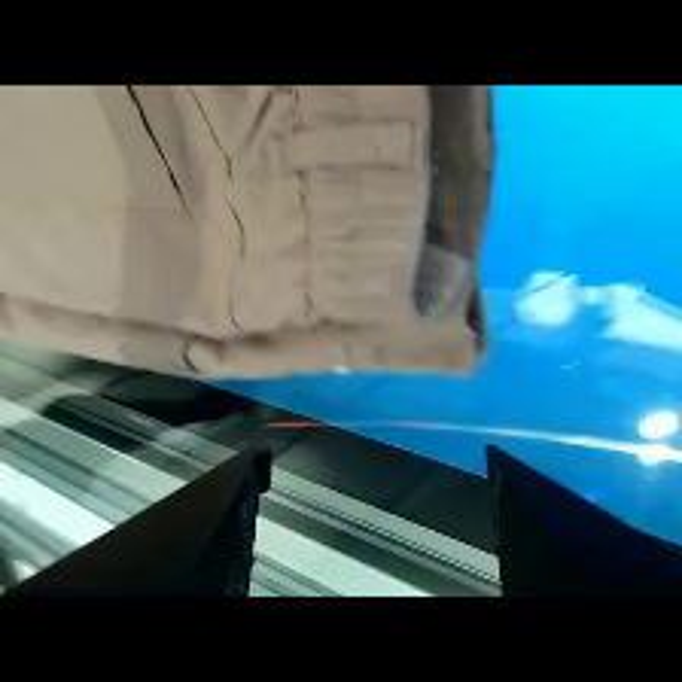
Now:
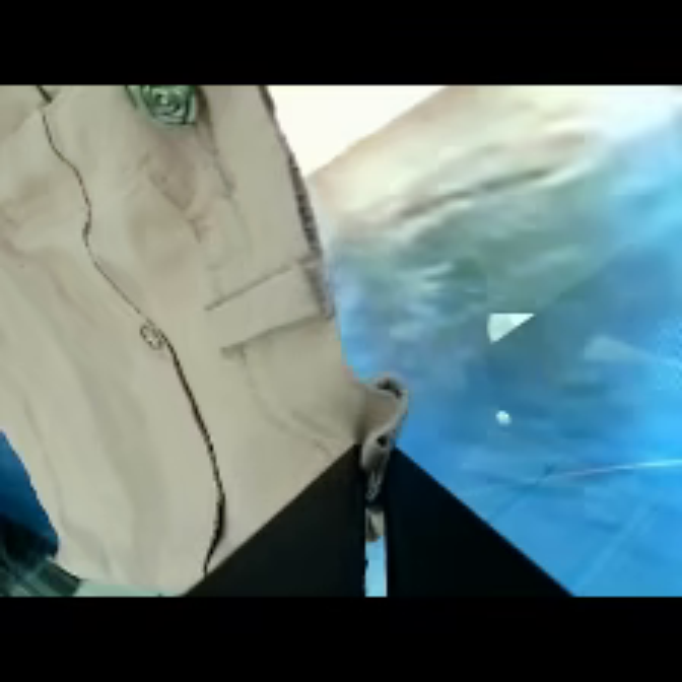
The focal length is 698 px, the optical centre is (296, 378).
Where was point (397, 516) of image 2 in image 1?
on the gripper
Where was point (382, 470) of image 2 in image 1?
on the gripper
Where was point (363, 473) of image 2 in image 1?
on the gripper
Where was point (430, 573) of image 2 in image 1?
on the gripper
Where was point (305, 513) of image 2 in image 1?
on the gripper
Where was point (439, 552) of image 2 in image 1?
on the gripper
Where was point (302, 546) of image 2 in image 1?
on the gripper
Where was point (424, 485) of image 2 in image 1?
on the gripper
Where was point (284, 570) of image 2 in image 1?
on the gripper
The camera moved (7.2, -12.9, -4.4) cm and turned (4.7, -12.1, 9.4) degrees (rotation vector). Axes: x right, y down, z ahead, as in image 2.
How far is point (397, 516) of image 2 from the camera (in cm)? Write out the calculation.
In image 1: it moves with the camera, so can't triangulate
Depth ≈ 13.1 cm
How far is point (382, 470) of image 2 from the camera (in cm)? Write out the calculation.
In image 1: it moves with the camera, so can't triangulate
Depth ≈ 14.9 cm
